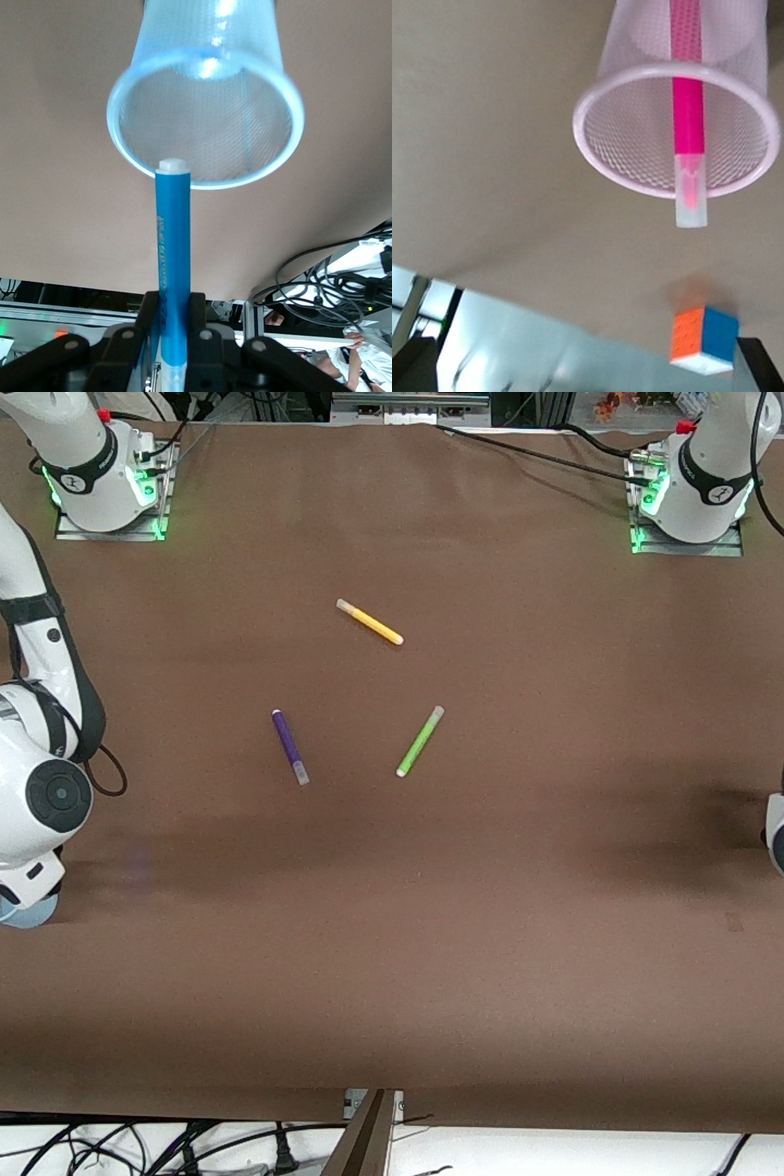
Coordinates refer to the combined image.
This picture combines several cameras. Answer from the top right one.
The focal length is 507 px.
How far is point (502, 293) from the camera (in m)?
0.679
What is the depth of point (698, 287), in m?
0.567
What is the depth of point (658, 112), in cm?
27.7
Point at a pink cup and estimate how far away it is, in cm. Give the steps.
Pixel: (628, 50)
Opposite edges: (604, 50), (774, 110)
Apparent size = sqrt((774 - 604)^2 + (110 - 50)^2) = 180 px
Actual size ≈ 7.5 cm
Distance = focal length * actual size / apparent size = 507 * 7.5 / 180 = 21.1 cm
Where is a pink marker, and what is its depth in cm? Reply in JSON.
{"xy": [686, 89], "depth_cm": 22.9}
